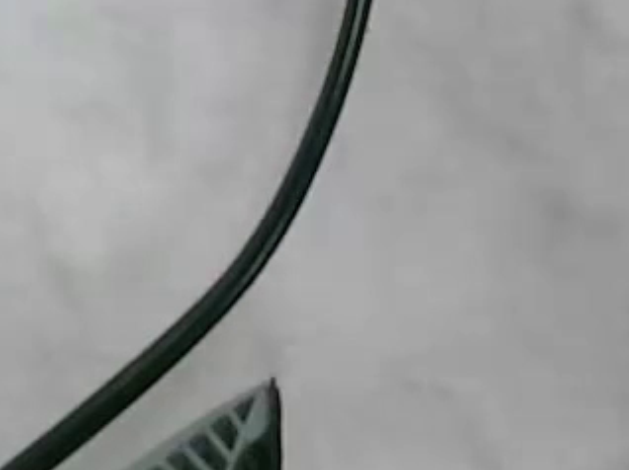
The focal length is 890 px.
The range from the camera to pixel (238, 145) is 14.7 centimetres.
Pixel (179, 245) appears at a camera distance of 15.0 centimetres.
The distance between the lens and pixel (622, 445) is 14.4 centimetres.
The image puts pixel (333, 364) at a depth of 14.8 centimetres.
